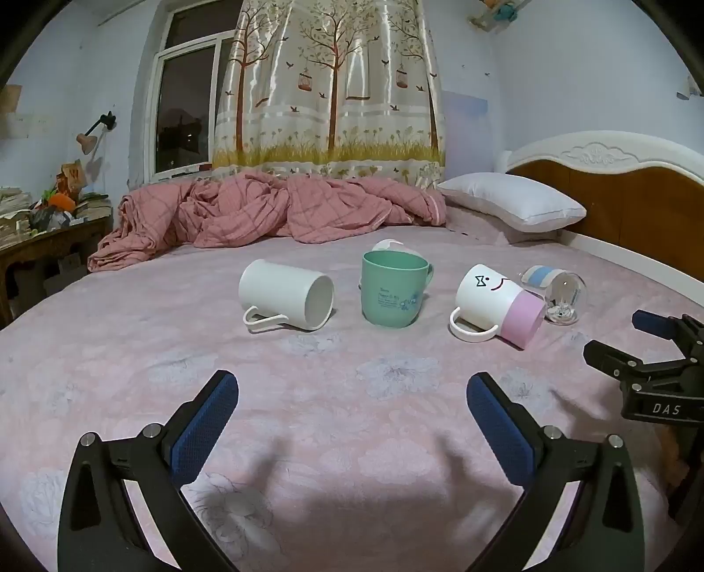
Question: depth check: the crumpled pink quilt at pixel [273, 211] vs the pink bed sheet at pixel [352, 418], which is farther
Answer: the crumpled pink quilt

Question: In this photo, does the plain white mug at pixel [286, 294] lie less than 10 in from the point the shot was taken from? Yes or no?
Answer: no

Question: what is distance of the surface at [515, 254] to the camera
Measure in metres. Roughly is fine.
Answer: 0.71 m

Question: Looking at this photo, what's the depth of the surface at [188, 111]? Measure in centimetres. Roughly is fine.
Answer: 115 cm

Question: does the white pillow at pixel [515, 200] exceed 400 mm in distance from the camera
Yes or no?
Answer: yes

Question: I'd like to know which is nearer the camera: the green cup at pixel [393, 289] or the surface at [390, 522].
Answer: the surface at [390, 522]

